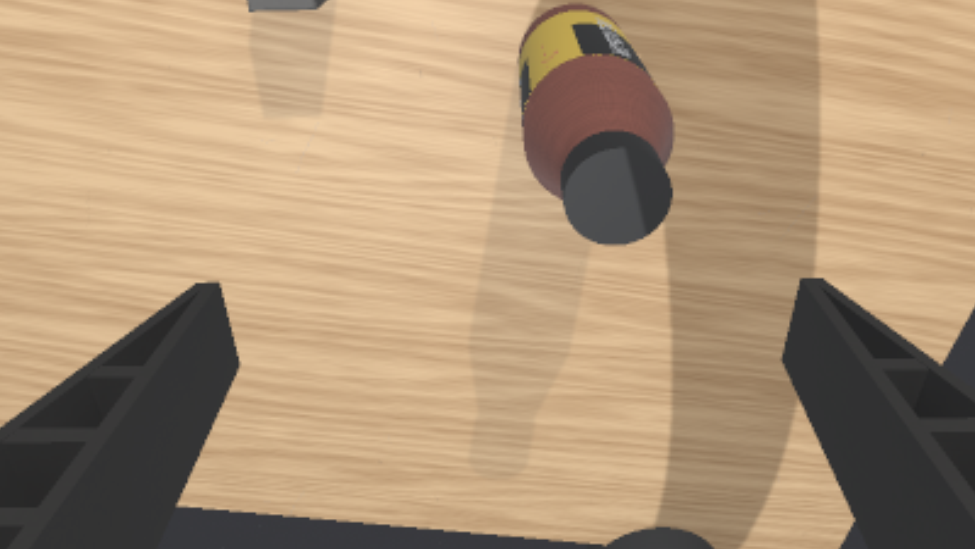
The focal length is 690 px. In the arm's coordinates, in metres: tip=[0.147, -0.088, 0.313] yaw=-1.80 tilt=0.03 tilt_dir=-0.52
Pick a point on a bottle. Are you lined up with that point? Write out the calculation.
Bottle: at (595, 125)
Spot straight below the gripper: (507, 30)
Gap right in the picture ≈ 0.025 m
Gap up in the picture ≈ 0.001 m
Picture right, in the arm's axes = (cos(yaw), sin(yaw)) = (cos(-1.80), sin(-1.80)) = (-0.227, -0.974)
Picture up, in the arm's axes = (-sin(yaw), cos(yaw)) = (0.974, -0.227)
Move = gap right × picture right + gap up × picture up = 0.025 × (-0.227, -0.974) + 0.001 × (0.974, -0.227) = (-0.005, -0.025) m
Target = tip + move = (0.147, -0.088) + (-0.005, -0.025) = (0.142, -0.113) m
Distance to move = √((-0.005)² + (-0.025)²) = 0.025 m
Lined up (within 0.02 m)? 0.025 ≥ 0.02, so no
